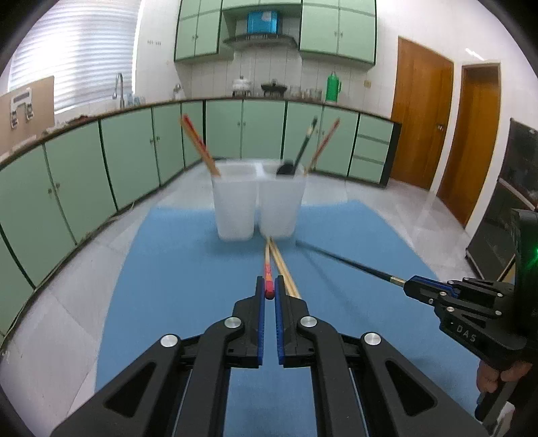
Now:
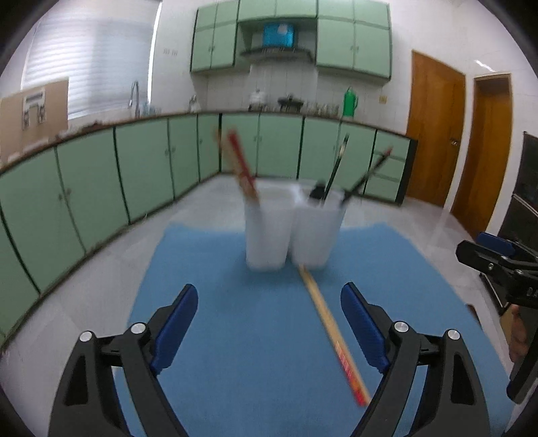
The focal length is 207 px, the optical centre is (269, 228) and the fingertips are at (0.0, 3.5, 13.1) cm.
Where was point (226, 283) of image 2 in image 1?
[198, 254]
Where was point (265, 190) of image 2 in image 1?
[230, 167]
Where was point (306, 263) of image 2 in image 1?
[272, 233]
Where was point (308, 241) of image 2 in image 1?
[271, 212]
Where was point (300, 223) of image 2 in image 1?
[262, 195]
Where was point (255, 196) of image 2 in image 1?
[217, 172]
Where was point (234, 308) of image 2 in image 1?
[203, 274]
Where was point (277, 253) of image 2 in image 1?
[244, 224]
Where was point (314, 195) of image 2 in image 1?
[283, 172]
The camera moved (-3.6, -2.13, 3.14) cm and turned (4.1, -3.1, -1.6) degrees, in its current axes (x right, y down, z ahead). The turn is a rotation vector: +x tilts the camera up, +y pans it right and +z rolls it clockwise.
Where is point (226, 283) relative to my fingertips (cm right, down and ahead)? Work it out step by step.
In image 1: (198, 254)
Lens distortion: too large to triangulate
Depth: about 29.8 cm
Right of the camera: about -6.4 cm
Down from the camera: about 8.3 cm
Offset = (right, down, depth) - fingertips = (-6.4, 8.3, 29.8) - (0.0, 3.5, 13.1) = (-6.4, 4.8, 16.7) cm
If I closed now, would that point be between the fingertips? no
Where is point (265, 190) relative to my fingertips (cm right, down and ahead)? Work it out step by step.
In image 1: (230, 167)
Lens distortion: small
Corrected for the turn = (230, 167) rotated by (-4.1, 3.1, 1.6) degrees = (244, 182)
Disparity in x = 244 - 265 = -21 px
Pixels from centre = 244 - 269 = -25 px
Depth = (focal length * move right - pixels from centre * move ahead) / disparity = (207 * (-3.6) - (-25) * 3.14) / (-21) = (-745.2 - (-78.5)) / (-21) = -666.7 / (-21) = 31.7 cm
Right of the camera = (x - centre x) * depth / focal length = (265 - 269) * 31.7 / 207 = -0.6 cm
Down from the camera = (y - centre y) * depth / focal length = (190 - 228) * 31.7 / 207 = -5.8 cm
Offset = (right, down, depth) - fingertips = (-0.6, -5.8, 31.7) - (0.0, 3.5, 13.1) = (-0.6, -9.3, 18.6) cm
If I closed now, would that point be between the fingertips? no
